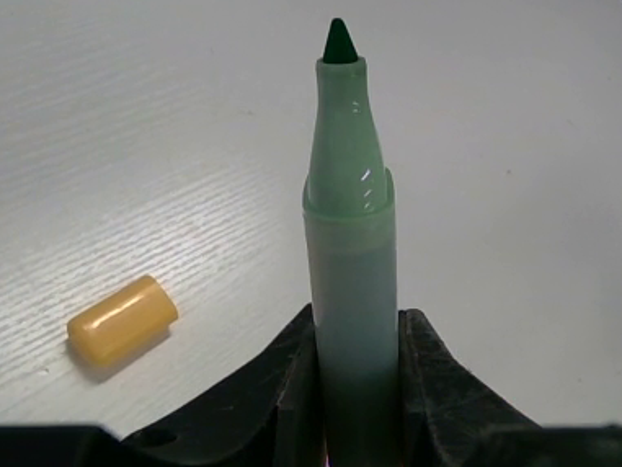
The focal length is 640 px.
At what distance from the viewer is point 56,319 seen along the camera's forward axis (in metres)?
0.279

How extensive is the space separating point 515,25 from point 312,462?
0.495m

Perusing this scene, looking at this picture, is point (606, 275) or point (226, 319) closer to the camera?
point (226, 319)

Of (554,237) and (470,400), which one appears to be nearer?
(470,400)

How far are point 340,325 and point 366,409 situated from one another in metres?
0.015

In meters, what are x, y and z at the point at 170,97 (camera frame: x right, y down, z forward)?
(-0.073, -0.072, 0.349)

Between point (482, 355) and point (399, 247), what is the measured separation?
7.6 cm

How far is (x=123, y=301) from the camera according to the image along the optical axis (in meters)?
0.276

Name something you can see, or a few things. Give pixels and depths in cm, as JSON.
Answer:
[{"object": "uncapped green marker", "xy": [350, 257], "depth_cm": 10.3}, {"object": "loose orange cap", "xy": [121, 320], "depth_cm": 27.2}]

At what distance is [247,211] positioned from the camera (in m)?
0.334

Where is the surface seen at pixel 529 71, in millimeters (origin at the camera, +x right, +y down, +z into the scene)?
(169, -126, 480)

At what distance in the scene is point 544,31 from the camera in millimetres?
513

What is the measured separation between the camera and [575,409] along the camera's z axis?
1.160 feet

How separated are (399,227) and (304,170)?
0.063m

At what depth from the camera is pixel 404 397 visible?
0.089m

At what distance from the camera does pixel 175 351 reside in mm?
290

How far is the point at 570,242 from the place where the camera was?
41.4cm

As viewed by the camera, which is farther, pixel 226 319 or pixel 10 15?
pixel 10 15
